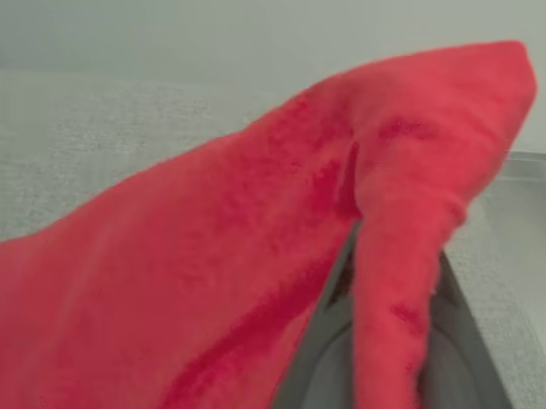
1. Along the viewing direction, how far away is pixel [224, 51]? Round it.
Roughly 27 in
2. Q: distance between pixel [6, 222] and pixel [0, 111]? Round it.
Roughly 4 in
3. Compare pixel [6, 222] with pixel [0, 111]: which one is closer to the camera?
Pixel [6, 222]
4. As seen in the photo, which lies farther from the camera: pixel [1, 35] or pixel [24, 202]?
Pixel [1, 35]
5. I want to know how far pixel [16, 221] is from the camera. Round it.
Roughly 11 in
